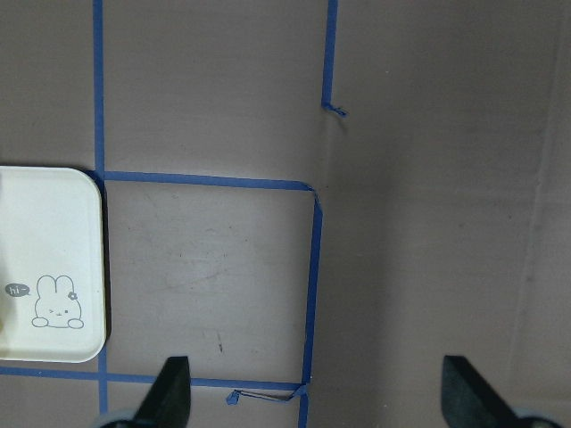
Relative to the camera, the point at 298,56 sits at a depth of 428 mm.
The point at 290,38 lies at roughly 425 mm from the camera.
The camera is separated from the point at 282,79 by 431 mm.
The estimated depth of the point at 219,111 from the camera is 437 mm.
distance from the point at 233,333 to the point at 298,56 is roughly 314 mm
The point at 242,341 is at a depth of 480 mm.
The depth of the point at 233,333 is 478 mm.
